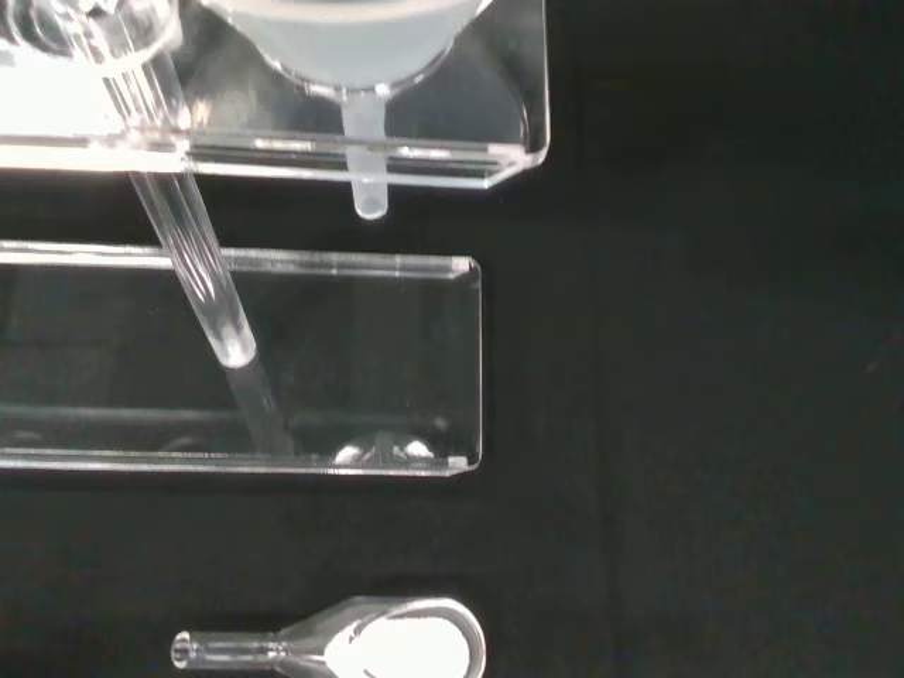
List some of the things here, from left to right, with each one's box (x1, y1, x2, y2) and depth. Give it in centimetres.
1. clear acrylic stand: [0, 0, 548, 475]; 18.6 cm
2. white plastic funnel: [203, 0, 492, 219]; 16.2 cm

